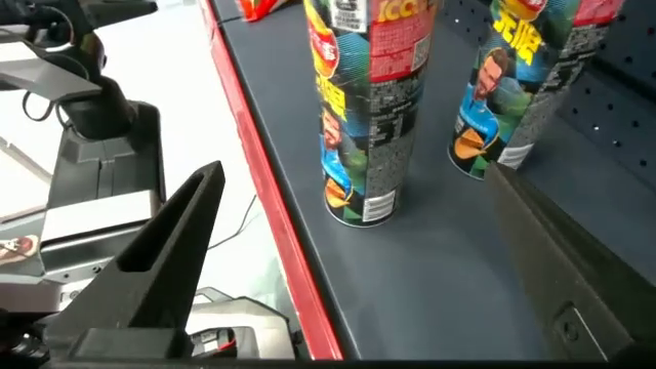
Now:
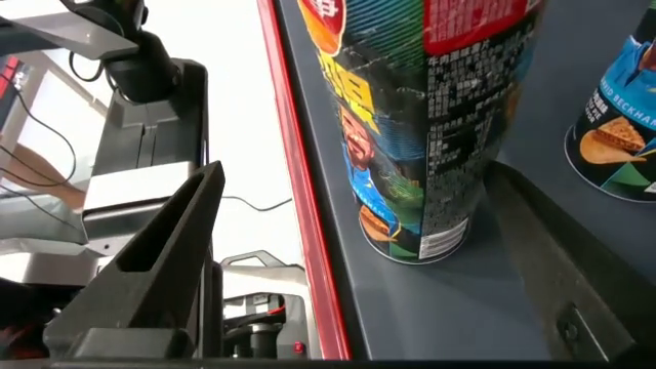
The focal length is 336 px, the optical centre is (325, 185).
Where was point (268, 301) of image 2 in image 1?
[216, 338]
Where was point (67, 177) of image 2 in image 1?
out of view
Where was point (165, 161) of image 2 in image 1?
[125, 191]
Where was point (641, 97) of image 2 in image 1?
[477, 115]
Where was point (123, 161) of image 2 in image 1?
[81, 194]
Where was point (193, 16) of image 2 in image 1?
[118, 62]
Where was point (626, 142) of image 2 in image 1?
[475, 142]
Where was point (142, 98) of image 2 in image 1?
[100, 135]
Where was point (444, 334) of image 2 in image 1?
[383, 276]
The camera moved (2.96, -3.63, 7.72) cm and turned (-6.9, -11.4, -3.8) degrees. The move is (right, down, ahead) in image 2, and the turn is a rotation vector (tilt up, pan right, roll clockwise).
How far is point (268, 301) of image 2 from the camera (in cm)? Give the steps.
In image 1: (216, 338)
Lens distortion: small
Corrected for the turn = (216, 338) rotated by (6.9, 11.4, 3.8) degrees = (282, 281)
Disparity in y = 281 − 301 = -20 px
Pixels from centre = 281 − 185 = 96 px
Depth = (focal length × move down − pixels from centre × move ahead) ÷ disparity = (336 × (-3.63) − 96 × 7.72) ÷ (-20) = (-1219.68 − 741.12) ÷ (-20) = -1960.8 ÷ (-20) = 98.0 cm
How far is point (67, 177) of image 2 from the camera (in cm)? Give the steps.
In image 1: out of view, so can't triangulate
Estimated depth ≈ 152.5 cm
